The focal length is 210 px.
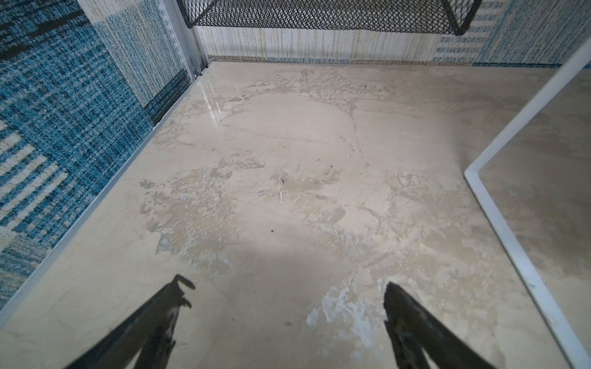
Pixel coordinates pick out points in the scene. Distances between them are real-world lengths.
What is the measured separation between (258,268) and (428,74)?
36.0 centimetres

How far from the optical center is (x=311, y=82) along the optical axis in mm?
327

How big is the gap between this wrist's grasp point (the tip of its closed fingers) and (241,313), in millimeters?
73

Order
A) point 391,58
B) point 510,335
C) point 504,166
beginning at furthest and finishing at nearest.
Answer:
point 391,58 > point 504,166 > point 510,335

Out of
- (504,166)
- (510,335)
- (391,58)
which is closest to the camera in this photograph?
(510,335)

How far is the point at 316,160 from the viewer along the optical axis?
0.229 meters

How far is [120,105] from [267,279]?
31.6 centimetres

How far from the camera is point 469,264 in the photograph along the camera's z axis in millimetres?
156

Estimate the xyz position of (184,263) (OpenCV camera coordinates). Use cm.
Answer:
(-8.2, 6.7, 17.2)

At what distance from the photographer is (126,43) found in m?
0.299

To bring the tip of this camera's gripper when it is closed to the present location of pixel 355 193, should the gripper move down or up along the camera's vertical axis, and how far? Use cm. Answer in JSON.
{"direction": "up", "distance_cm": 3.7}

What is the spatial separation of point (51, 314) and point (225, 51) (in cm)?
41.3

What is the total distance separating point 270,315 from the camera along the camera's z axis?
14.6cm

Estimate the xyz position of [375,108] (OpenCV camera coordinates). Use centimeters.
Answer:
(12.3, -8.8, 27.7)

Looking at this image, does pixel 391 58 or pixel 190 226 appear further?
pixel 391 58

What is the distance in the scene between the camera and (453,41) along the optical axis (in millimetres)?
334

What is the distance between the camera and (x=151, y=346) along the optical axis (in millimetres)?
79

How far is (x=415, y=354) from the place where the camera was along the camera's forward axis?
3.07 inches

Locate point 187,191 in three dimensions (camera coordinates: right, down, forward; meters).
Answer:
(-0.100, 0.013, 0.216)

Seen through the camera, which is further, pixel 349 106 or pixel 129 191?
pixel 349 106

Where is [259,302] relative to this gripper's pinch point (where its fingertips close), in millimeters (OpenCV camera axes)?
(-17, 34, 58)

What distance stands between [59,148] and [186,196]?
0.167 m

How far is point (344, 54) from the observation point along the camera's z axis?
35.6 centimetres

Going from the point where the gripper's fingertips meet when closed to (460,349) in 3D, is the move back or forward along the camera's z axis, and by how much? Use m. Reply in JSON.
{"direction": "back", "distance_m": 0.036}

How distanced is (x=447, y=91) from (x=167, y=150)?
382 mm

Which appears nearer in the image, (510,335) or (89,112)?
(510,335)

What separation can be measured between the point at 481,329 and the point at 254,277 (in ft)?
0.507
